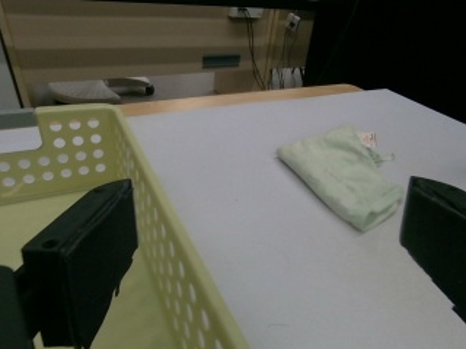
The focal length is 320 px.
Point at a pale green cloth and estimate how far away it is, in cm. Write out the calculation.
Pixel: (329, 159)
Endpoints: (312, 138), (389, 215)
Size in pixels = √((389 - 312)² + (215 - 138)²) = 109 px
True size ≈ 13.1 cm
Distance from the camera = focal length × true size / size in pixels = 320 × 13.1 / 109 = 38.5 cm
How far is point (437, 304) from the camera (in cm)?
24.1
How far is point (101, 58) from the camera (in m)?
1.331
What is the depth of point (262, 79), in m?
1.769
